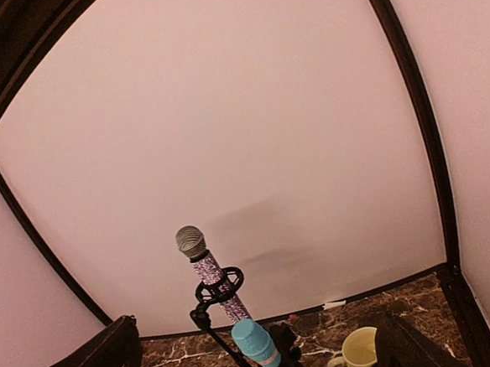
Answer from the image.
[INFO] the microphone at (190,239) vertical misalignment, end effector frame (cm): 18.6 down
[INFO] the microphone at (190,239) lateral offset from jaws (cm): 11.3 left
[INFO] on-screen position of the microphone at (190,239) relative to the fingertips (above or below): above
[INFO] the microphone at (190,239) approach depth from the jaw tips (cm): 32.1
